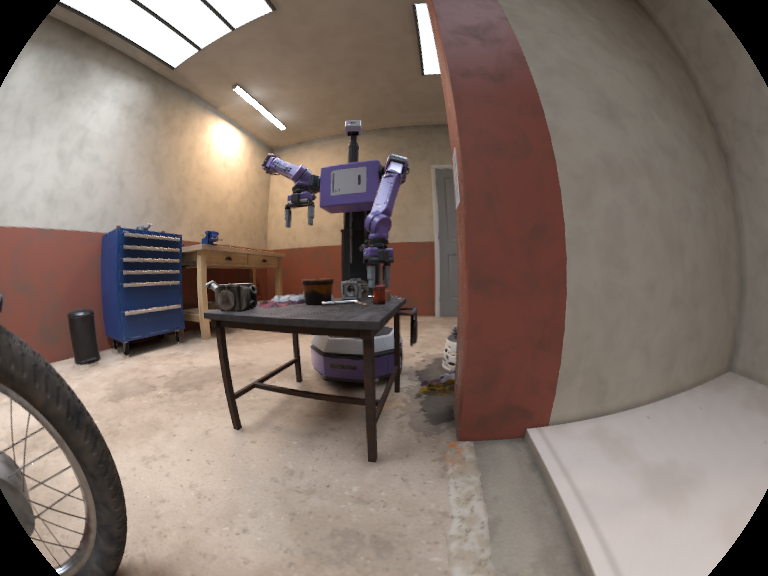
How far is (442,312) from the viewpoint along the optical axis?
332.2cm

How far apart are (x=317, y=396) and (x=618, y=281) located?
3.667ft

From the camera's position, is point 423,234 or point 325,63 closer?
point 325,63

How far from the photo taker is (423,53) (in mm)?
1839

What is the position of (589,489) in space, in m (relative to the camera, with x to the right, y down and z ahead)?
(0.502, 0.492, 0.356)

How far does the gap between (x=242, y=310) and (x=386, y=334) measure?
30.39 inches

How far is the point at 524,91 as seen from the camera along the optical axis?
64.2 cm

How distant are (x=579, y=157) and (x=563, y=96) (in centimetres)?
26.4

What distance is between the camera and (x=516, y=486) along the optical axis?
1.608 ft

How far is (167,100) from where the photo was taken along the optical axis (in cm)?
158.4

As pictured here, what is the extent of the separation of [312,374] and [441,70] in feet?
5.593

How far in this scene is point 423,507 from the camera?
47.2cm

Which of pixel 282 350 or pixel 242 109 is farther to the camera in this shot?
pixel 242 109

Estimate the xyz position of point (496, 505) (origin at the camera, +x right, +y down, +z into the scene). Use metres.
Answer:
(0.275, 0.532, 0.440)

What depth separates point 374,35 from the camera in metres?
1.603

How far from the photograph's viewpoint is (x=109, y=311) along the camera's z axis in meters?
1.229

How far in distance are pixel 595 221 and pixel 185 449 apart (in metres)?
1.543

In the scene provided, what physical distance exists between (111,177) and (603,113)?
3305 mm

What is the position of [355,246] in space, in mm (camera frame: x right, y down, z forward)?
(-166, -241, 1498)

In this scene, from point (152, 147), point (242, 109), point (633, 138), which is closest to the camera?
point (633, 138)

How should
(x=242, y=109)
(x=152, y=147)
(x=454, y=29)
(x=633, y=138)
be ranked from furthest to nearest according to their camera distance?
(x=242, y=109) > (x=152, y=147) > (x=454, y=29) > (x=633, y=138)

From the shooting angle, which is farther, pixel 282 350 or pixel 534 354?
pixel 282 350

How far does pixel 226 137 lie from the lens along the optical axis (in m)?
2.666
